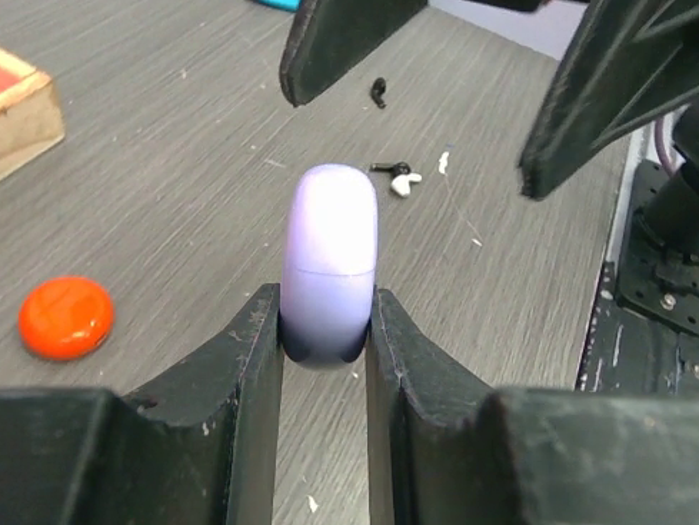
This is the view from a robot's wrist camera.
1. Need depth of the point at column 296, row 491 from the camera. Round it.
The camera is 29cm from the point at column 296, row 491.
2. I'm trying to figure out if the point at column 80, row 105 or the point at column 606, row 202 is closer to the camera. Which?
The point at column 80, row 105 is closer to the camera.
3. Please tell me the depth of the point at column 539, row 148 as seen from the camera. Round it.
11cm, roughly.
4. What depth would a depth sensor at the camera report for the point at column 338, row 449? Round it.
Approximately 31cm.
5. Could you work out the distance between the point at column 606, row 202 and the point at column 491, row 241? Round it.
14cm or so.
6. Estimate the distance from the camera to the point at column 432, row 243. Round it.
The depth is 43cm.
